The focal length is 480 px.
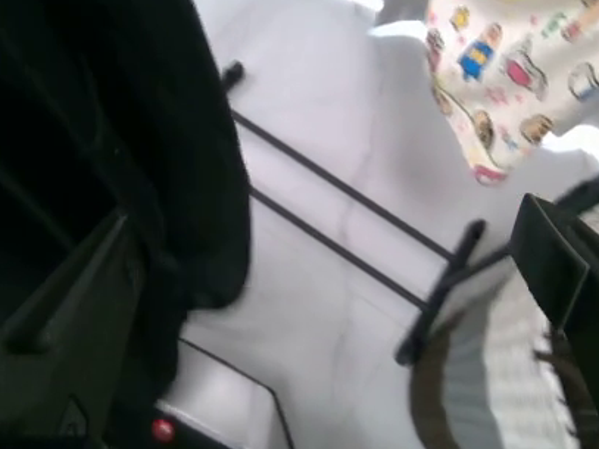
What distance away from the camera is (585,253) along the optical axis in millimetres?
121

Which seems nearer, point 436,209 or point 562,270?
point 562,270

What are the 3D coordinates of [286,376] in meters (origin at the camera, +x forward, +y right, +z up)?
(1.003, -0.029, -0.318)

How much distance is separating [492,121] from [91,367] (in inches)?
19.28

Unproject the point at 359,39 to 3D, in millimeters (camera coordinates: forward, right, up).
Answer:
(1319, 167, 518)

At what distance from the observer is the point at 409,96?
1282 millimetres

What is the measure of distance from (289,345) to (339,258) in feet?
0.74

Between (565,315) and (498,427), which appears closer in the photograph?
(565,315)

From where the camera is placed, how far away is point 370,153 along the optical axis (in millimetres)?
1207

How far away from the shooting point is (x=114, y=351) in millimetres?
128

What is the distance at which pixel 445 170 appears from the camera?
1223mm

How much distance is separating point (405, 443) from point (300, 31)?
41.59 inches

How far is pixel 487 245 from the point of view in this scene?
3.821ft

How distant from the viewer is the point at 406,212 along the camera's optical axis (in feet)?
3.83

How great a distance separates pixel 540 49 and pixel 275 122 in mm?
838

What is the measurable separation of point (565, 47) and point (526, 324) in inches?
15.49

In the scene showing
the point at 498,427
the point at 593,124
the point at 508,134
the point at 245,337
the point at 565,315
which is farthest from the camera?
the point at 593,124

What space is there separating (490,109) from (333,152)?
70.0 centimetres

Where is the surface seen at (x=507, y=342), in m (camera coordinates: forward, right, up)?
(0.681, 0.298, -0.169)

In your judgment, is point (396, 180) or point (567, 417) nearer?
point (567, 417)

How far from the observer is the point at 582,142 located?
1.30 meters

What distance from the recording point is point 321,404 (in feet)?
3.26

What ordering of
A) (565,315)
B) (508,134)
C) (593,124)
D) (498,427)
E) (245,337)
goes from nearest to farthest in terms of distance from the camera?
(565,315), (508,134), (498,427), (245,337), (593,124)
